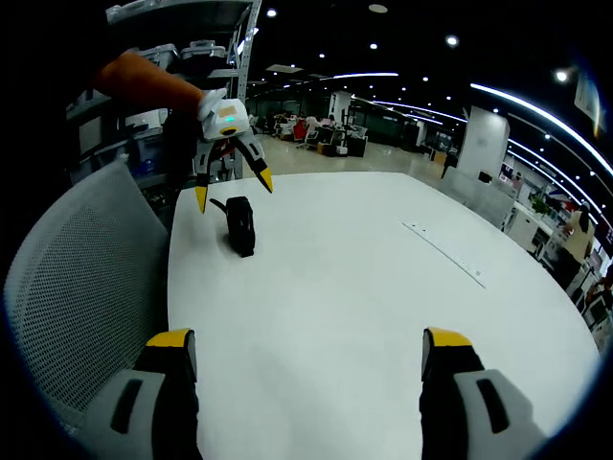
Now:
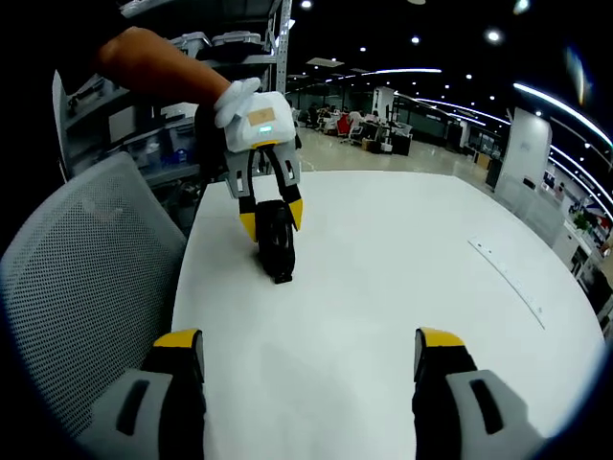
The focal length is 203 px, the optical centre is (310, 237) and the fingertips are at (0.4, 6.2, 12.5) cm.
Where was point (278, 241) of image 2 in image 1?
[242, 223]
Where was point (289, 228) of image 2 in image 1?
[250, 215]
